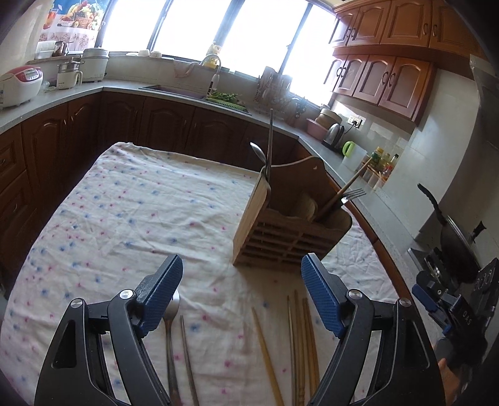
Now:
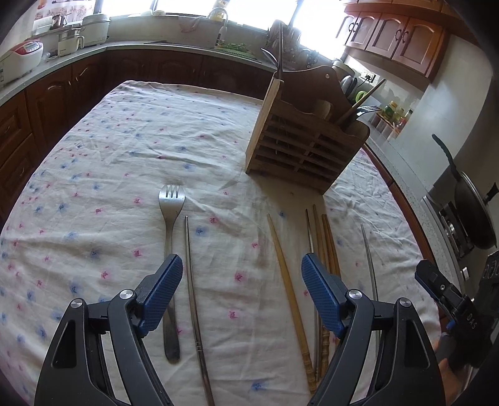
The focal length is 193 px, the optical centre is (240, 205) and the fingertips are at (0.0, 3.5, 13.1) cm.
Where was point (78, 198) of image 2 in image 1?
[81, 289]
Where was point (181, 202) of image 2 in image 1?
[177, 304]
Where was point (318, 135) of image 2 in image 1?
[302, 234]
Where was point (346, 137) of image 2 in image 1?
[329, 232]
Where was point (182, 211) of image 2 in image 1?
[178, 311]
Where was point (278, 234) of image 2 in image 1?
[261, 324]
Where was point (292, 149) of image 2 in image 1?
[276, 246]
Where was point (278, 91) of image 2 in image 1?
[265, 200]
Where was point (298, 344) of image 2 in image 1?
out of view
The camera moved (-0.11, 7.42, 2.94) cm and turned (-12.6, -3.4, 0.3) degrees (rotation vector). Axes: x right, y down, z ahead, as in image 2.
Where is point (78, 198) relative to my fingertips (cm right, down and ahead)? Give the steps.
Match in image 1: (81, 289)
Lens distortion: too large to triangulate
Depth ≈ 16.1 cm
Right of the camera ≈ -18.4 cm
Down from the camera ≈ -0.7 cm
From the fingertips = (right, down, depth) - fingertips = (-18.4, -0.7, 16.1) - (0.0, 3.5, 13.1) = (-18.4, -4.2, 3.0) cm
Would closing now pinch that exact spot? no
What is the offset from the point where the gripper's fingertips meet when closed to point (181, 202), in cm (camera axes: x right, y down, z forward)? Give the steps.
Match in image 1: (177, 304)
Lens distortion: too large to triangulate
Depth ≈ 19.1 cm
Right of the camera ≈ -6.0 cm
Down from the camera ≈ -0.2 cm
From the fingertips = (right, down, depth) - fingertips = (-6.0, -0.2, 19.1) - (0.0, 3.5, 13.1) = (-6.0, -3.7, 6.0) cm
Would closing now pinch that exact spot? no
